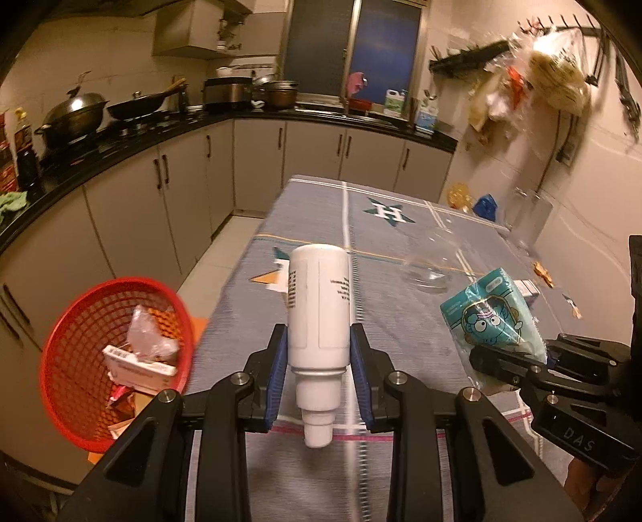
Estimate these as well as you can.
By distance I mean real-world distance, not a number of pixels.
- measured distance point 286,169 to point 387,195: 114.2cm
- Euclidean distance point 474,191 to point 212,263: 149.8cm
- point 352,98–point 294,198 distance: 165.1cm
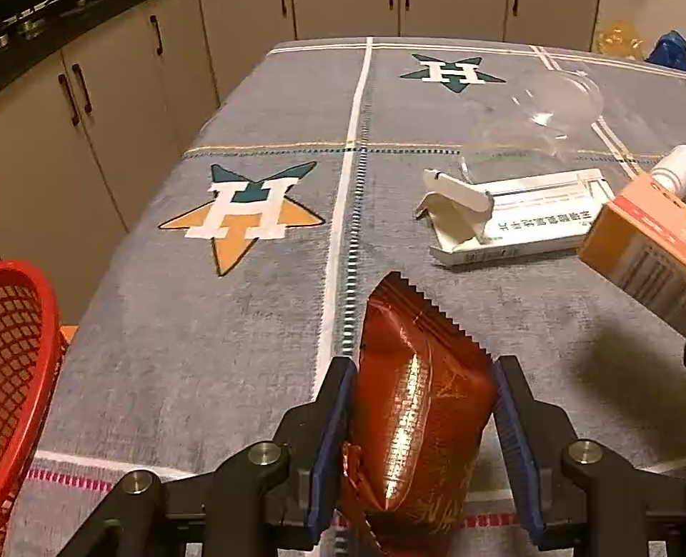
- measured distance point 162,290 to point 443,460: 18.0cm
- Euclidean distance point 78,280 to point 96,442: 93.8cm
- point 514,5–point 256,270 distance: 144.6cm
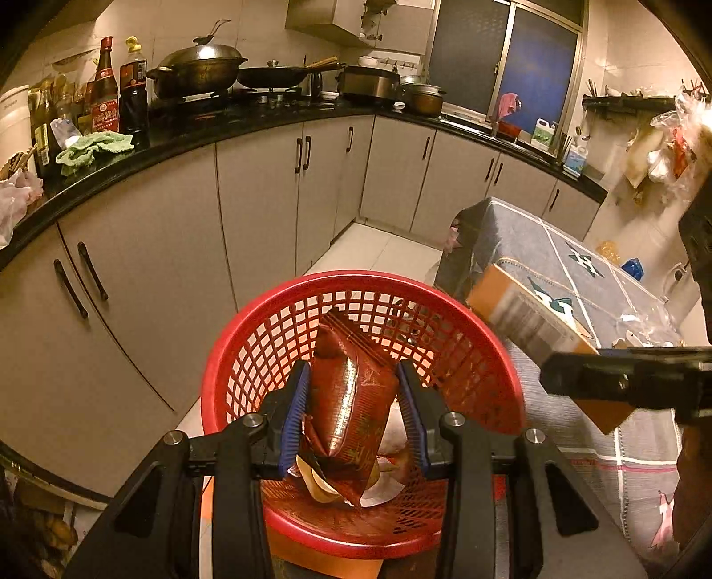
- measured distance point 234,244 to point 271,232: 19.2cm
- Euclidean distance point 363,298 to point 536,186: 149.9cm
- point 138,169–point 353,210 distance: 137.5cm
